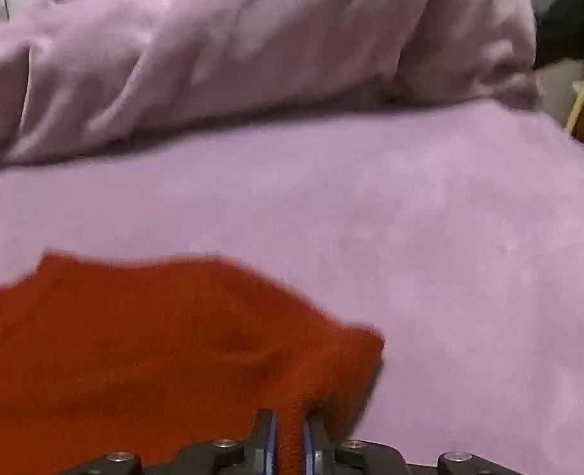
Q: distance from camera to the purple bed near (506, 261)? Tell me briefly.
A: The estimated depth of the purple bed near (506, 261) from the camera is 251 millimeters.
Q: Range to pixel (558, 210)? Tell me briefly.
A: The z-distance from the camera to pixel (558, 210) is 297 millimeters.
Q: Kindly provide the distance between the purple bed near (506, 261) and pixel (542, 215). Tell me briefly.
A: Between the purple bed near (506, 261) and pixel (542, 215), the distance is 69 millimeters.
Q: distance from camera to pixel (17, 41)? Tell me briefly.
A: The distance between the lens and pixel (17, 41) is 379 millimeters.
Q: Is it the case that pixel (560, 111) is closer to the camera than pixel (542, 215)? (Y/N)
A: N
